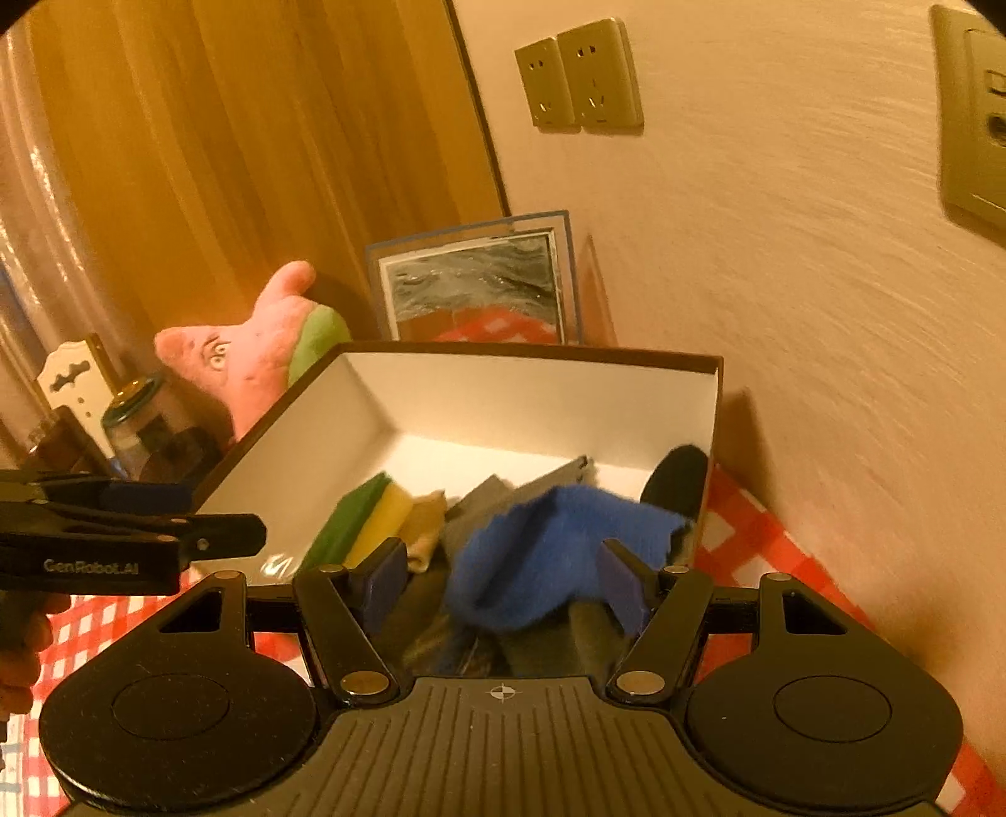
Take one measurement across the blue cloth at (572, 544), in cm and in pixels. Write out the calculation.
True size: about 13.1 cm
Opposite edges: (446, 602), (655, 507)
Size in pixels = sqrt((655 - 446)^2 + (602 - 507)^2) = 230 px
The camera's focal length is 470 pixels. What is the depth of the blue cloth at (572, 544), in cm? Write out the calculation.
Depth = focal length * true size / size in pixels = 470 * 13.1 / 230 = 26.8 cm
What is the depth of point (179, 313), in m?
0.46
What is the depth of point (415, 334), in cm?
47.9
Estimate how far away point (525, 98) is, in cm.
38.0
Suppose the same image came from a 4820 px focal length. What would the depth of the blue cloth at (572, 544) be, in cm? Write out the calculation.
Depth = focal length * true size / size in pixels = 4820 * 13.1 / 230 = 274.5 cm
